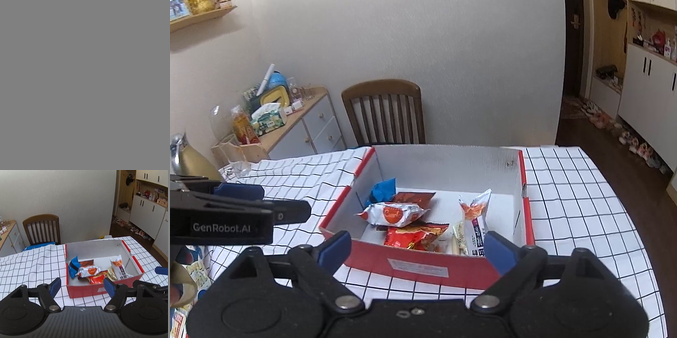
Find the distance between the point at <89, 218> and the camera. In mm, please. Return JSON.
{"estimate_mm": 1212}
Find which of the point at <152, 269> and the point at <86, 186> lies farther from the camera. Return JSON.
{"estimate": "point at <86, 186>"}
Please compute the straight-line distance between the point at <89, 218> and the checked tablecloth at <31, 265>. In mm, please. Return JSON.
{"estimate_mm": 989}
